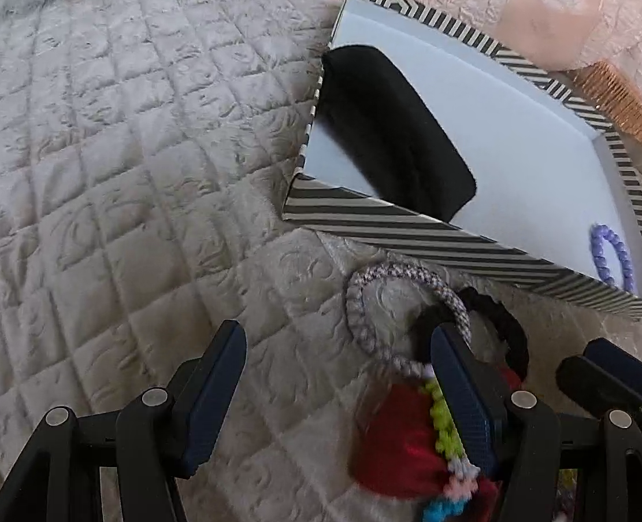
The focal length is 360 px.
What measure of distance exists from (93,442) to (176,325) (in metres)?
0.071

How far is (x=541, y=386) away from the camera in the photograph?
0.168m

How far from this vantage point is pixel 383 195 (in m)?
0.177

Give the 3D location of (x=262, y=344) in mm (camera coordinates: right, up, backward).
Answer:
(-24, -34, -139)

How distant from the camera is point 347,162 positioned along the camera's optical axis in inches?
7.14

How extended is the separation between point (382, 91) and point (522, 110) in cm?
20.1

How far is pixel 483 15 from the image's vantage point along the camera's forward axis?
0.845 feet

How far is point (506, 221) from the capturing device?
20.2cm

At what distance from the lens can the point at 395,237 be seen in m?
0.159

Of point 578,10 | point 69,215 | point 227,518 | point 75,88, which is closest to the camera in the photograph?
point 227,518

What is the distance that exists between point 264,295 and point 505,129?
0.231 metres

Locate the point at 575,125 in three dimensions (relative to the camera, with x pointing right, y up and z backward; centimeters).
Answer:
(28.3, 14.9, -30.1)

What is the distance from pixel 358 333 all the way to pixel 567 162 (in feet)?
0.884

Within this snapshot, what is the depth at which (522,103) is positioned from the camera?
277mm

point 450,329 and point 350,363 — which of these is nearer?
point 450,329

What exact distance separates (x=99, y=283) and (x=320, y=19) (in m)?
0.256

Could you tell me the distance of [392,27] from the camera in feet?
0.854

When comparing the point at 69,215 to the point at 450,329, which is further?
the point at 69,215

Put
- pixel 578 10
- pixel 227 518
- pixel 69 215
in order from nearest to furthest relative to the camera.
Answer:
pixel 227 518 < pixel 69 215 < pixel 578 10

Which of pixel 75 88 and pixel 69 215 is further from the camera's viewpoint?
pixel 75 88

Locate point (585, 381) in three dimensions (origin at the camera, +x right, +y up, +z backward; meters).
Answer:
(0.111, -0.053, -0.114)

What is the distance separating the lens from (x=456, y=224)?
187mm

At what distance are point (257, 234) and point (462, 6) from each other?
0.981ft
